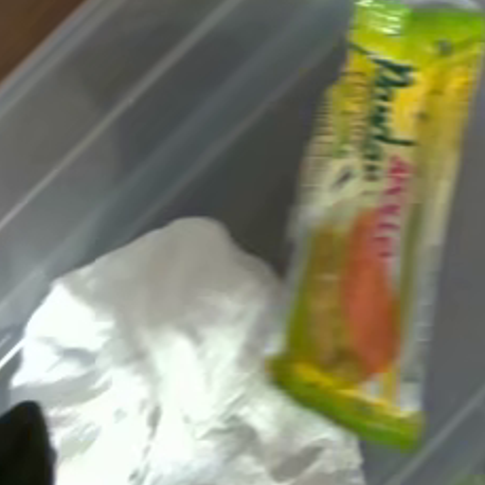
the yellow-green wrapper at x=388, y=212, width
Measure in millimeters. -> 44 millimeters
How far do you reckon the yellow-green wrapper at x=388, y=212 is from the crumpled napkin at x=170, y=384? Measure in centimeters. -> 7.8 centimeters
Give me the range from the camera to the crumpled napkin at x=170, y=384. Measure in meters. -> 0.186 meters
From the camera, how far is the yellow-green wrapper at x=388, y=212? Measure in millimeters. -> 199 millimeters
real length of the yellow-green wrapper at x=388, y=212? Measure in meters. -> 0.131 meters
